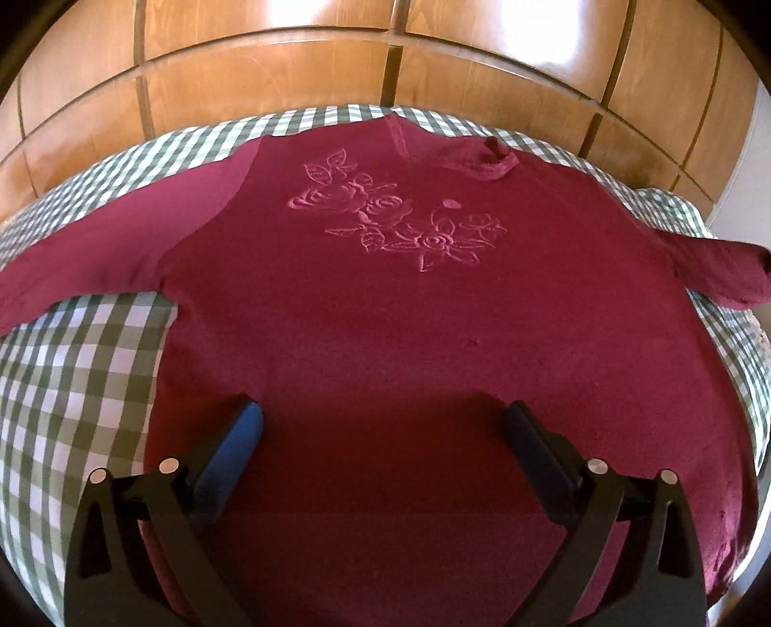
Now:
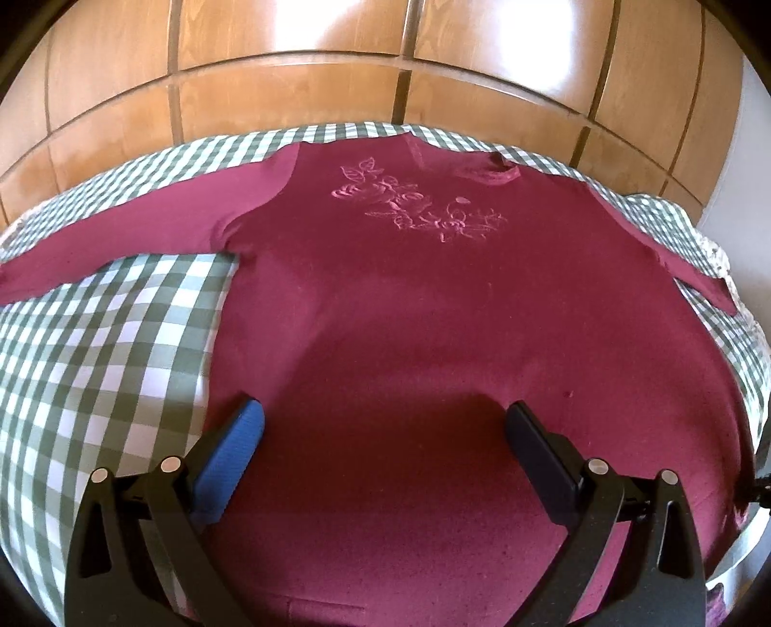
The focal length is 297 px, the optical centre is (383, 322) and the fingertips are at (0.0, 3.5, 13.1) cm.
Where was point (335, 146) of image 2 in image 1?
[305, 137]
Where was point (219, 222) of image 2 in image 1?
[163, 248]
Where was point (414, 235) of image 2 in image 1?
[388, 257]
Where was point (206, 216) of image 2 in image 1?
[151, 238]
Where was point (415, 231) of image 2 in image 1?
[387, 253]
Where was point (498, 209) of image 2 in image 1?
[495, 214]
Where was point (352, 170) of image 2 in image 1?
[318, 167]
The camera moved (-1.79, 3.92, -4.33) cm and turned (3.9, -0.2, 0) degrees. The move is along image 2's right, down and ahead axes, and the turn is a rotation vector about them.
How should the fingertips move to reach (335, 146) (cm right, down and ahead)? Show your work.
Match in image 1: (305, 137)
Lens distortion: too large to triangulate
Depth by eye ≈ 24.2 cm
Right of the camera ≈ -4.6 cm
Down from the camera ≈ -16.6 cm
From the fingertips = (right, down, depth) − fingertips = (-4.6, -16.6, 24.2) − (0.0, 3.5, 13.1) = (-4.6, -20.1, 11.1) cm
Between the fingers? no
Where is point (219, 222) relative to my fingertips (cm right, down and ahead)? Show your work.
Match in image 1: (163, 248)
Lens distortion: too large to triangulate
Depth by eye ≈ 17.9 cm
Right of the camera ≈ -11.7 cm
Down from the camera ≈ -7.1 cm
From the fingertips = (right, down, depth) − fingertips = (-11.7, -7.1, 17.9) − (0.0, 3.5, 13.1) = (-11.7, -10.6, 4.8) cm
Between the fingers? no
